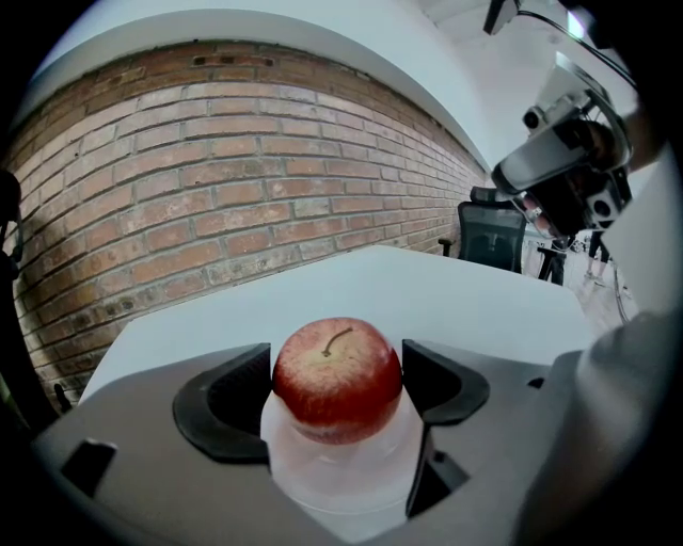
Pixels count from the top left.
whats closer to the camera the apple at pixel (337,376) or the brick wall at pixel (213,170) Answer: the apple
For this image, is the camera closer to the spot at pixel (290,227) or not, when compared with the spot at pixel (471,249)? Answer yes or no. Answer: yes
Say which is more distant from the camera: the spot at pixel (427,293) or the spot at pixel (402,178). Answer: the spot at pixel (402,178)
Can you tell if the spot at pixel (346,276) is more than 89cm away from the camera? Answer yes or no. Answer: no
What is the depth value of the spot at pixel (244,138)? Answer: 28.1cm
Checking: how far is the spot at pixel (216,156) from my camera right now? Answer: 25.9cm
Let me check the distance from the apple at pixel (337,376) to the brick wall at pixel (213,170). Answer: 43.8cm
